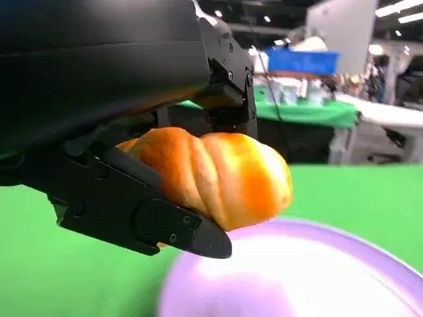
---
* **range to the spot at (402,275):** 21 centimetres.
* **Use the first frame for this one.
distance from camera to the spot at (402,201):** 38 centimetres.
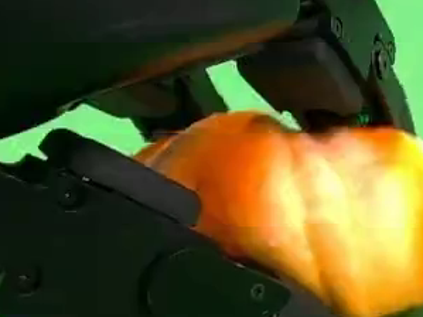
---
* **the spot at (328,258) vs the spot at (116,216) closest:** The spot at (116,216).
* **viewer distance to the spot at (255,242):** 11 centimetres.
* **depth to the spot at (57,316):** 9 centimetres.
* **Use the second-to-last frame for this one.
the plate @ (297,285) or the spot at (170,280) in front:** The spot at (170,280).
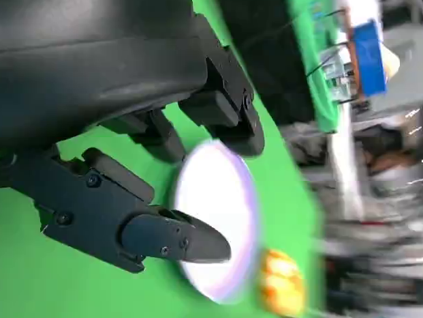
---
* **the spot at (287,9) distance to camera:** 71 centimetres.
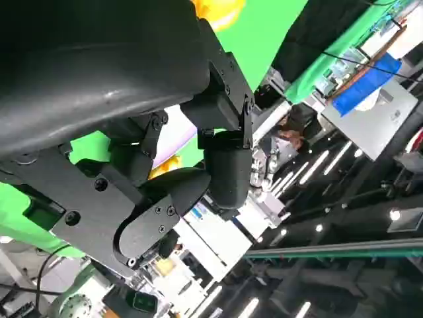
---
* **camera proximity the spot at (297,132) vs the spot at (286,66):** The spot at (286,66).
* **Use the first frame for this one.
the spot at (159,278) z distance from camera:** 22 centimetres.
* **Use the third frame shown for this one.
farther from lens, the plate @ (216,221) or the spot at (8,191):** The plate @ (216,221).
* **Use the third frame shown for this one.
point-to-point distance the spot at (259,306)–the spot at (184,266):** 23 centimetres.
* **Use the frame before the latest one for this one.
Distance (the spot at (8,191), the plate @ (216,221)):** 25 centimetres.
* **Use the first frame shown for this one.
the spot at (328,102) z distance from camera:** 86 centimetres.
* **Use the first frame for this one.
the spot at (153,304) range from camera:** 19 centimetres.
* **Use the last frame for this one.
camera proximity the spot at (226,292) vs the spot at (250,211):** The spot at (250,211).
